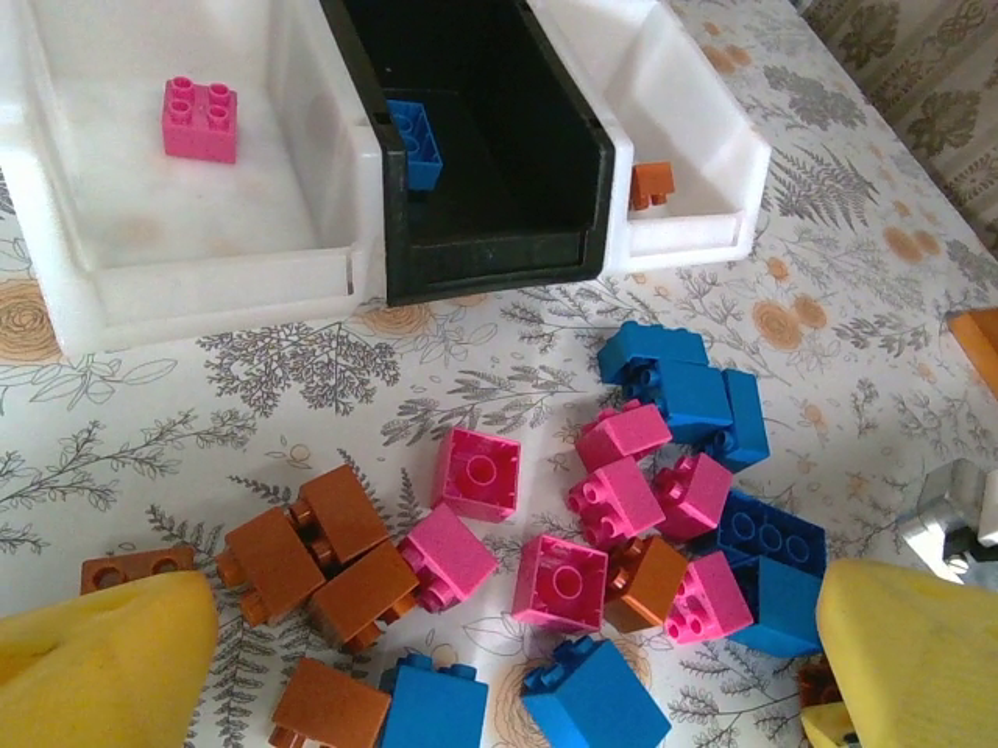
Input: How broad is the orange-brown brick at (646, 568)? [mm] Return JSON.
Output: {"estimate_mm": 29}
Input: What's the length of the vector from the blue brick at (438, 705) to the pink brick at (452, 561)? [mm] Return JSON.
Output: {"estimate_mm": 46}
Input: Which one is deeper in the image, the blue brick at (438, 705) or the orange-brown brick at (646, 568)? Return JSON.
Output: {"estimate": "orange-brown brick"}
